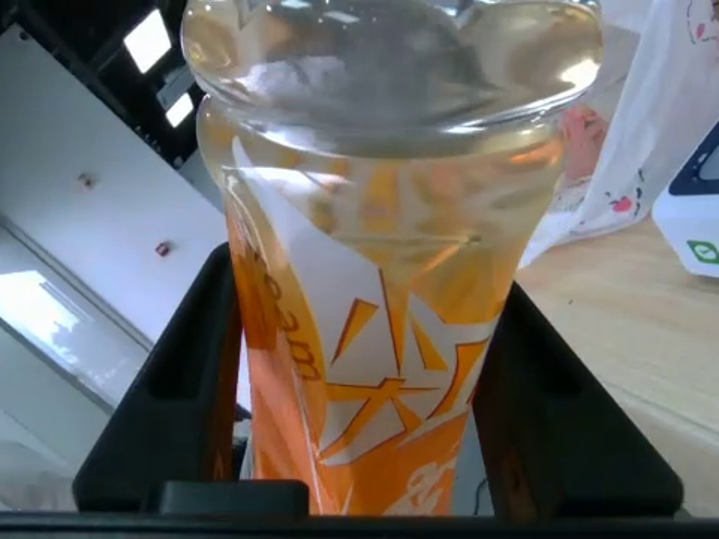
Q: For this image, determine the depth of pixel (593,328). Measure in m.
A: around 0.37 m
Q: what's the gap in depth from pixel (664,122) to pixel (65,148)
Measure in m.
A: around 2.89 m
Q: How far does pixel (195,207) sit from pixel (698,84) in m?
A: around 3.44 m
Q: How far back from the lens is pixel (698,84) in m?
A: around 0.39 m
Q: How far does the camera sit from pixel (107,181) in m?
A: around 3.36 m
